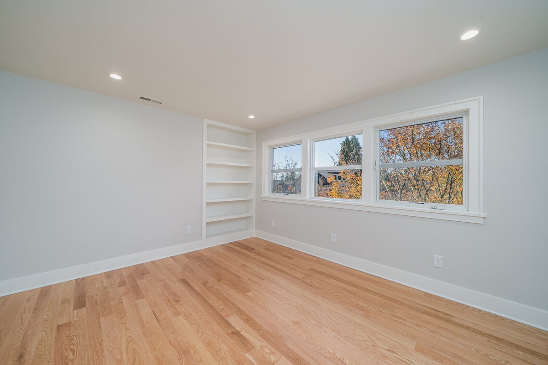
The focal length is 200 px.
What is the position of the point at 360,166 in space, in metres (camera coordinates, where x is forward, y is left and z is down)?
(2.99, -1.28, -0.24)

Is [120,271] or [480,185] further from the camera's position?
[120,271]

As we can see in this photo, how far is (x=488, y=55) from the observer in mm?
1861

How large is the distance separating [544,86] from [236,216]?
428 cm

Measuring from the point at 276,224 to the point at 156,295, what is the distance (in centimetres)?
239

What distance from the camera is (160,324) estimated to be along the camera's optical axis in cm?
177

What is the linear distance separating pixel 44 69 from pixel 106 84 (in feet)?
1.68

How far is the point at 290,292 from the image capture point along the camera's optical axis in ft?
7.56

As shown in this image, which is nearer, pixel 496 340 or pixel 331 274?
pixel 496 340

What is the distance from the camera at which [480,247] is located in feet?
6.64

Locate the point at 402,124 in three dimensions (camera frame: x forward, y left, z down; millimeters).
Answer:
(2635, -1657, -747)

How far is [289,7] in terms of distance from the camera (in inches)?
54.2

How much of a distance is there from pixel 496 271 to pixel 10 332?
14.1 ft

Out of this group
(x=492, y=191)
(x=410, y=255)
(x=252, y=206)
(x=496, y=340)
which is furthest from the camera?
(x=252, y=206)

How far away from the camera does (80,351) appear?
4.89 feet

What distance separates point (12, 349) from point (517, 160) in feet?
14.4

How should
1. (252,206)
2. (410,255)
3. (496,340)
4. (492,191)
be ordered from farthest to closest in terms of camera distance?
(252,206), (410,255), (492,191), (496,340)

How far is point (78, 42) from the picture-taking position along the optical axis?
1.73m

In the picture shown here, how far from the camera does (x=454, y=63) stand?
1981mm

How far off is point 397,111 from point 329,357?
2696 mm

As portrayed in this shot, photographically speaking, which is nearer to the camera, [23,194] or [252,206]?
[23,194]

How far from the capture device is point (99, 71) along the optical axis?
2189 millimetres

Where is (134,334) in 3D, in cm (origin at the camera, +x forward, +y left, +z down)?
(165, 113, 123)
